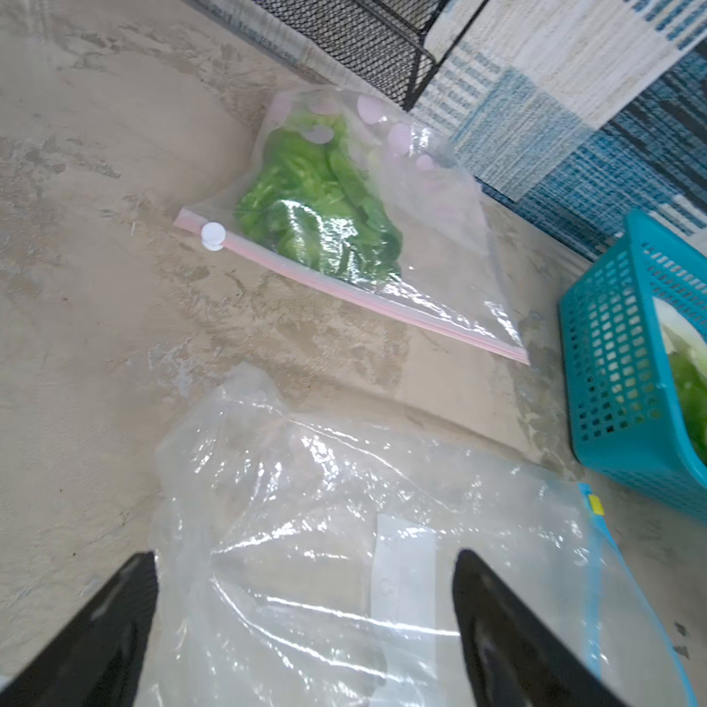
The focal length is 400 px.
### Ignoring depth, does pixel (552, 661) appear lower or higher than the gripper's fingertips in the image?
lower

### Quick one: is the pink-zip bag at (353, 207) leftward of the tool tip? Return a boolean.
false

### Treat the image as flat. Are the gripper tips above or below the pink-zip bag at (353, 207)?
below

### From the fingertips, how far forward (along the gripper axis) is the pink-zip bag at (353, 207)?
8.4 in

